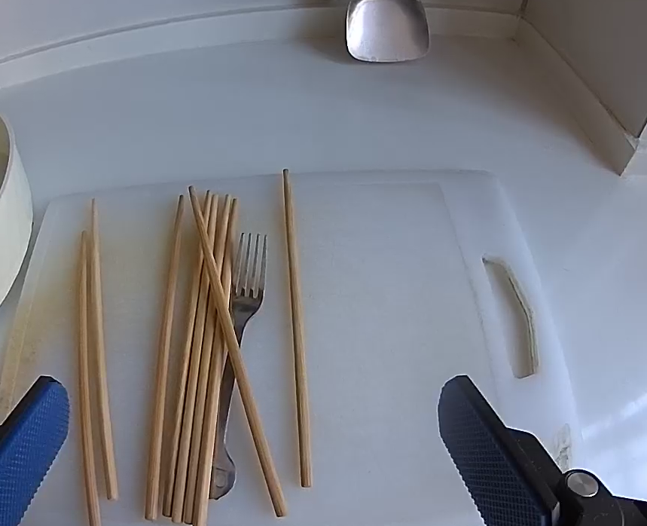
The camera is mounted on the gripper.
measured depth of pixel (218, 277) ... 12 in
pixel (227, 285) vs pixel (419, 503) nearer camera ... pixel (419, 503)
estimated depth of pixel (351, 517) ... 9 in
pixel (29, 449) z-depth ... 3 in
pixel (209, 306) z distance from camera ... 12 in
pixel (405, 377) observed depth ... 11 in
